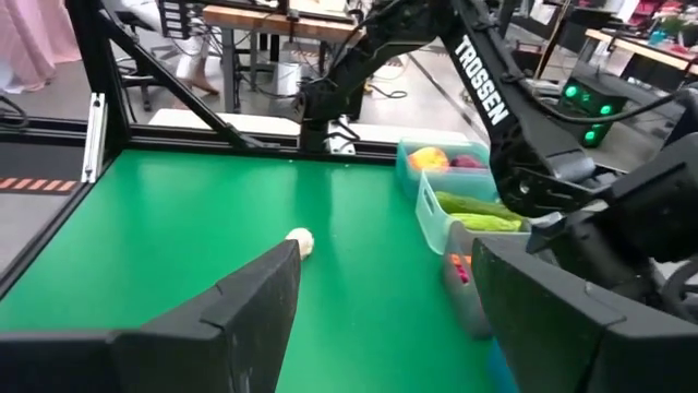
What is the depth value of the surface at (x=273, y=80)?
3037 mm

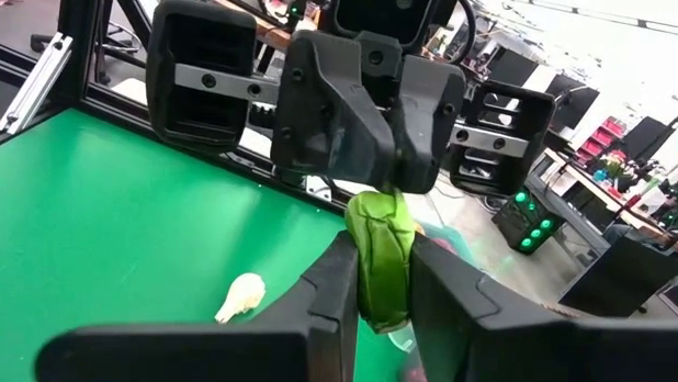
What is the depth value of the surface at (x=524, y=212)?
3388 mm

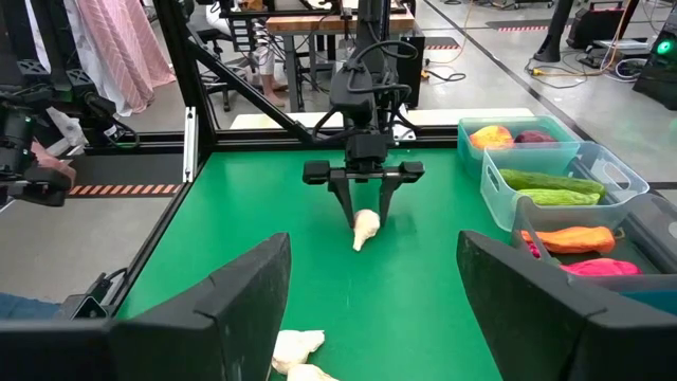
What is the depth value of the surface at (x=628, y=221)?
504 mm

